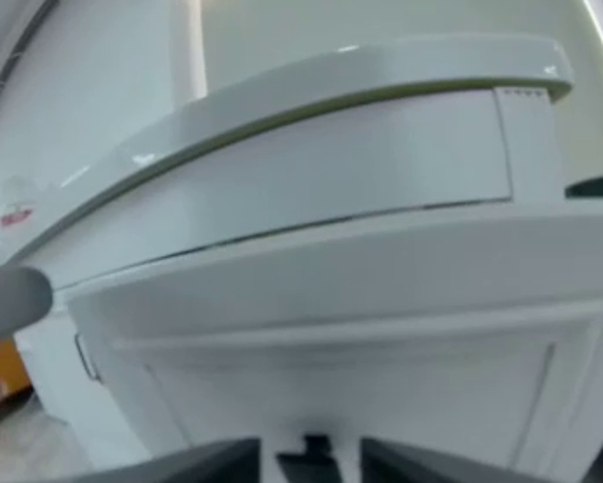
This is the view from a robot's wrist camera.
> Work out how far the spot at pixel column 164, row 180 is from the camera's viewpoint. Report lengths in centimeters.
About 27.0 cm.
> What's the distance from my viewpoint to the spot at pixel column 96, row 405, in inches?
Somewhere near 14.8 in.
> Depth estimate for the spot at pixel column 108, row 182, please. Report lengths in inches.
The spot at pixel column 108, row 182 sits about 10.7 in away.
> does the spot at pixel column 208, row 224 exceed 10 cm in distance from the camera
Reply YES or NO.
YES
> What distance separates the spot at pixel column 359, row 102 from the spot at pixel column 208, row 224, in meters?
roughly 0.172 m
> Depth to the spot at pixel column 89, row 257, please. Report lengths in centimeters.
Maybe 32.7 cm.
